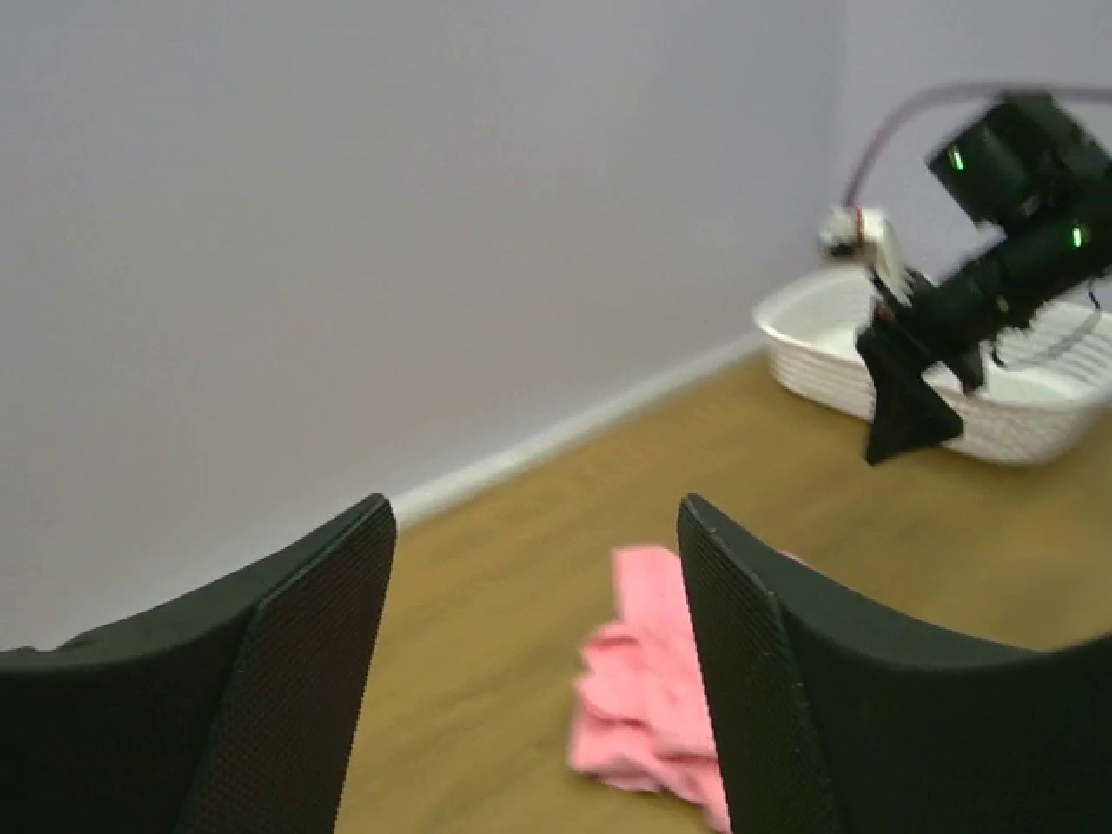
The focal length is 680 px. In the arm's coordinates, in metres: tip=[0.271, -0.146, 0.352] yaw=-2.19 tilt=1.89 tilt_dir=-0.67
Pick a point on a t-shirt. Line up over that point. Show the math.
T-shirt: pixel (652, 695)
Where the gripper would land: below the picture
Offset right in the picture: about 0.026 m
Offset up in the picture: about 0.196 m
Picture right, in the arm's axes = (cos(yaw), sin(yaw)) = (cos(-2.19), sin(-2.19)) = (-0.580, -0.814)
Picture up, in the arm's axes = (-sin(yaw), cos(yaw)) = (0.814, -0.580)
Move = offset right * picture right + offset up * picture up = 0.026 * (-0.580, -0.814) + 0.196 * (0.814, -0.580) = (0.144, -0.135) m
Target = tip + move = (0.271, -0.146) + (0.144, -0.135) = (0.415, -0.281) m
Distance to move = sqrt(0.144^2 + (-0.135)^2) = 0.197 m
Lined up to begin with (within 0.02 m)? 0.197 >= 0.02, so no
